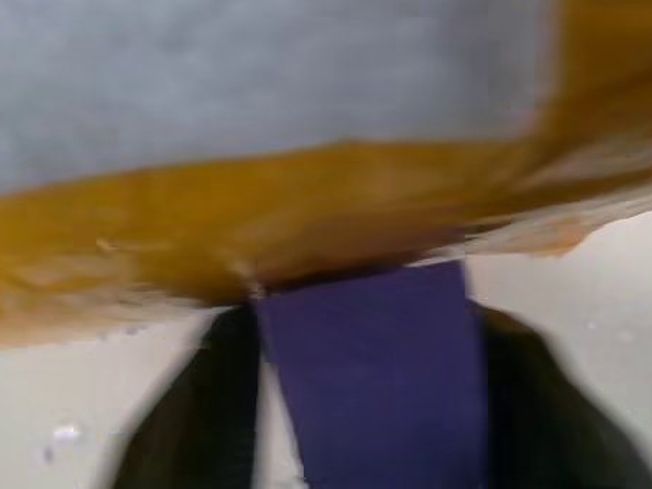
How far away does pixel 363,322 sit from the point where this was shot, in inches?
2.7in

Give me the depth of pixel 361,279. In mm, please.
70mm

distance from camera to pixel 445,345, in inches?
2.8in

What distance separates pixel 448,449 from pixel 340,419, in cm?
1.5cm

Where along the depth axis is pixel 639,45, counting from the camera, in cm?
5.1cm

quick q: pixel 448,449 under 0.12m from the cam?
yes

